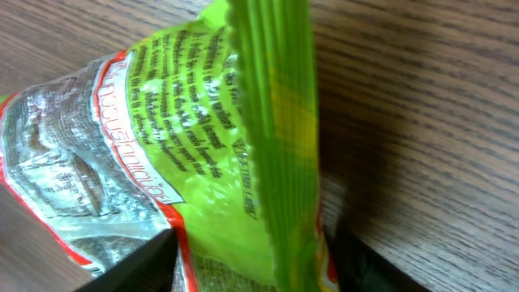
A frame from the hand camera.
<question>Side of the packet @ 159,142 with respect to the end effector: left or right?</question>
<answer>Left!</answer>
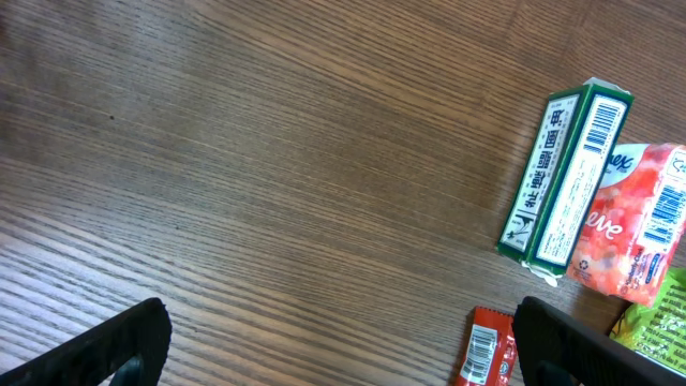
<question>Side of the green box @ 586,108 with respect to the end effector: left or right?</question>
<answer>Right!</answer>
